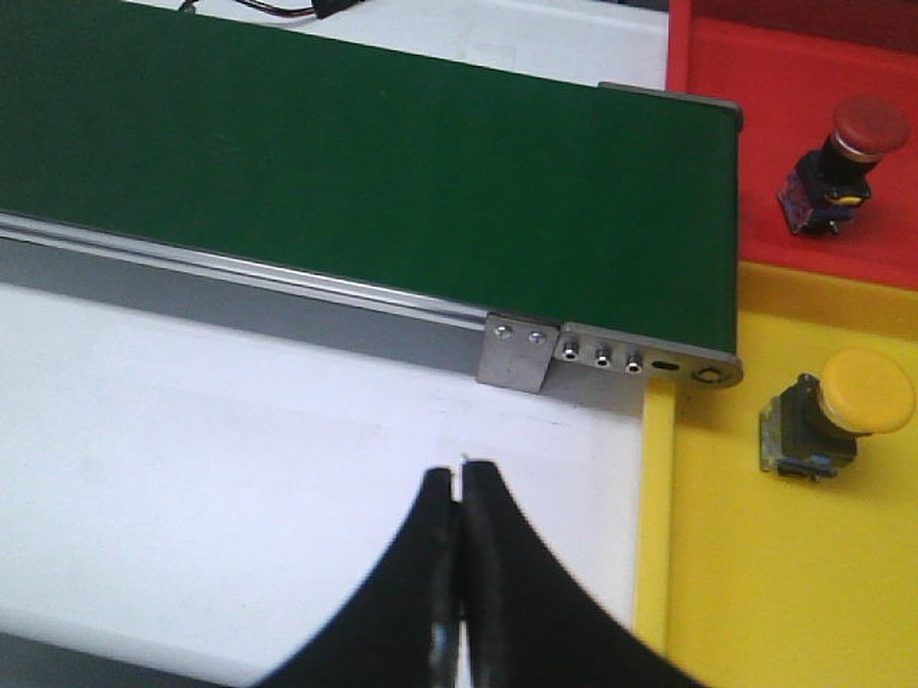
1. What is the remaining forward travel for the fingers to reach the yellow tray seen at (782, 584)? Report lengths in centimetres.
Roughly 16.8 centimetres
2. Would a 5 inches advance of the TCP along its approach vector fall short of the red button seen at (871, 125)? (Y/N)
Y
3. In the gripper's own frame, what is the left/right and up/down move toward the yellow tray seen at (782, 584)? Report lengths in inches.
5.7 inches right, 6.0 inches down
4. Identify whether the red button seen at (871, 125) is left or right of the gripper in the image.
Right
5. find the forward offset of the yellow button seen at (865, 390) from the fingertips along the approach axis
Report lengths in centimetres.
Roughly 16.9 centimetres
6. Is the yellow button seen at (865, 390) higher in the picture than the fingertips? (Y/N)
Y
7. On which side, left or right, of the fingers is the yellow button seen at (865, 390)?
Right
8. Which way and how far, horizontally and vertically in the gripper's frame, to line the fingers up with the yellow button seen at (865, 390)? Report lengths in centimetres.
16.5 centimetres right, 5.7 centimetres down
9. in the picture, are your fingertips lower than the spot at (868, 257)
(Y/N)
Y
